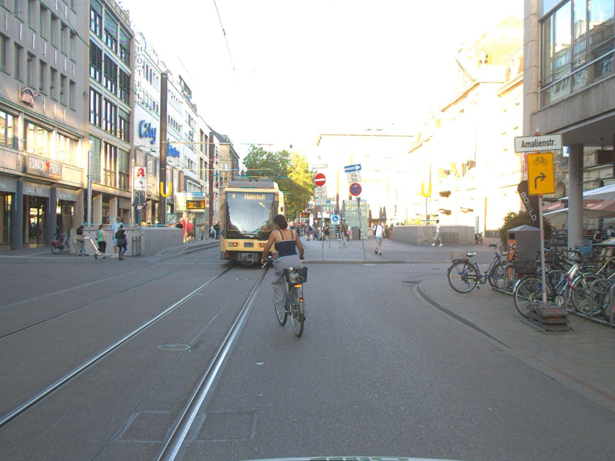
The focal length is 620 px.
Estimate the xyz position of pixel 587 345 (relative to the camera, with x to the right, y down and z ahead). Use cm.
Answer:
(382, 149, 835)

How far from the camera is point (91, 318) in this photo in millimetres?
10641

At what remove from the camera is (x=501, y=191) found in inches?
2845

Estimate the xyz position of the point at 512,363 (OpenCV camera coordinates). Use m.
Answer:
(2.43, 1.51, 7.28)

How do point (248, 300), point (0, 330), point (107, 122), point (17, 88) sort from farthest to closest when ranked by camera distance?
point (107, 122) > point (17, 88) > point (248, 300) > point (0, 330)

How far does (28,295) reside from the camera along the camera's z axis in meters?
14.4

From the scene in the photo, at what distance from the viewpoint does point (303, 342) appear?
333 inches

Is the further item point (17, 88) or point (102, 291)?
point (17, 88)

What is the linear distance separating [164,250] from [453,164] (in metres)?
50.3

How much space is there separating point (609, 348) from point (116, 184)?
1982 inches

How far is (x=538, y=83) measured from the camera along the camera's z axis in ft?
59.3

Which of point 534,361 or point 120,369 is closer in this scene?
point 120,369

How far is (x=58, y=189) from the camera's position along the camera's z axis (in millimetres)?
41174

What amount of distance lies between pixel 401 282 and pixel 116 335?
35.1ft

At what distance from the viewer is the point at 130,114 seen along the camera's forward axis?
5809 centimetres

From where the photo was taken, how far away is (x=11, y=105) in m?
33.5

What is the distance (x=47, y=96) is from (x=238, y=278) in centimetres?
2511

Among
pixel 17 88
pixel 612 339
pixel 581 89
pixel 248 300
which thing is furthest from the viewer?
pixel 17 88

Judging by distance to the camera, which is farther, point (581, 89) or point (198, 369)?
point (581, 89)

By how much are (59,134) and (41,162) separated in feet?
15.7

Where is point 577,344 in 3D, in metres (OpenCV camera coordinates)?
(3.71, 1.50, 8.41)

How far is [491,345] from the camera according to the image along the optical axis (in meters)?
8.48

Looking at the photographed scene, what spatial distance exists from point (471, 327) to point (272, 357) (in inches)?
160
